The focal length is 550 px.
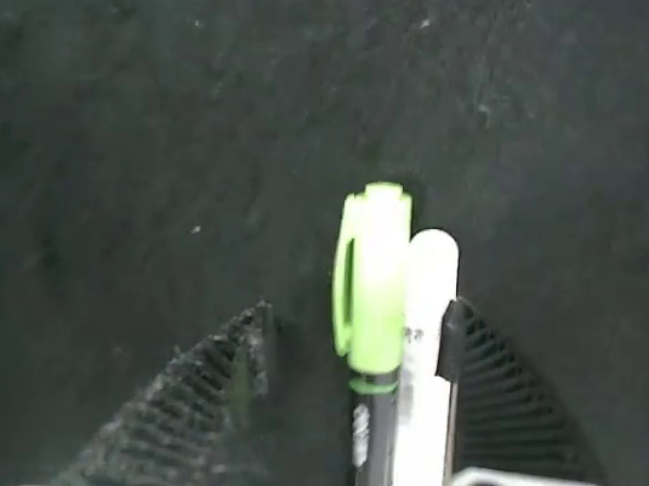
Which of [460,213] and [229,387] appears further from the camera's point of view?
[460,213]

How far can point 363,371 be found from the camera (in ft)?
0.407

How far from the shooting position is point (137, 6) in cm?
11.5

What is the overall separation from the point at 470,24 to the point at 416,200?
39 millimetres

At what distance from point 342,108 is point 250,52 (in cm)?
2.3

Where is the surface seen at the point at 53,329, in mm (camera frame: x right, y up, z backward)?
(-65, -21, -132)

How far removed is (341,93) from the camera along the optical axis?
4.79 inches

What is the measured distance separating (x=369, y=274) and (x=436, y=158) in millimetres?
31

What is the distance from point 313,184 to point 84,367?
0.072m

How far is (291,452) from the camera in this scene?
144mm

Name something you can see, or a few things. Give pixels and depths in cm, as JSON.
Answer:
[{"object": "green-capped pen", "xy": [371, 269], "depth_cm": 12.1}, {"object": "white pen", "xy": [428, 282], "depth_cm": 13.0}]

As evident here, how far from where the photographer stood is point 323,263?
131 mm

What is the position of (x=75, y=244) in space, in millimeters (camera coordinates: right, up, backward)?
(-58, 0, -127)

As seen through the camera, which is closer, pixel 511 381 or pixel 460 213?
pixel 511 381

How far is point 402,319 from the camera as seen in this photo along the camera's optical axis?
12.4cm

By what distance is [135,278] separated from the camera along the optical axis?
5.12 inches

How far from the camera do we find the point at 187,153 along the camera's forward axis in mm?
123

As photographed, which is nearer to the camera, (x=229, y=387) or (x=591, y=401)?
(x=229, y=387)
